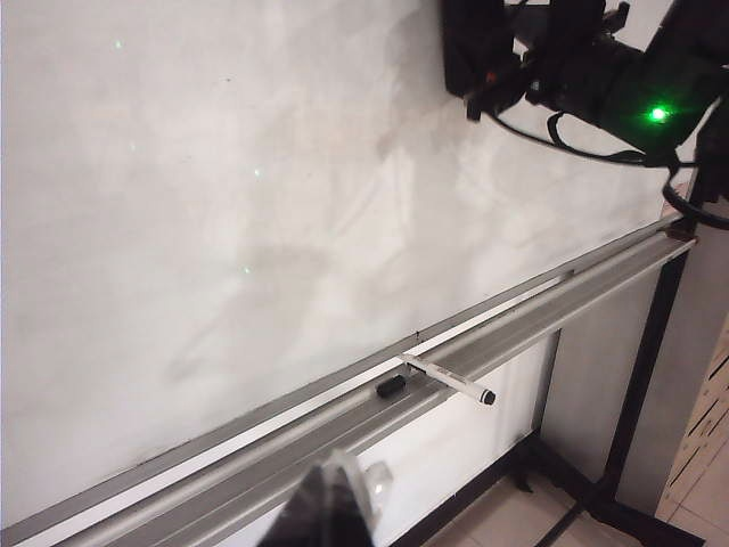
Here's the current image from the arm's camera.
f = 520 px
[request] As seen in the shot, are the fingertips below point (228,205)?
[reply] yes
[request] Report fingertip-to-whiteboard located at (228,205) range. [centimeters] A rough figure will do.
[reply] 32
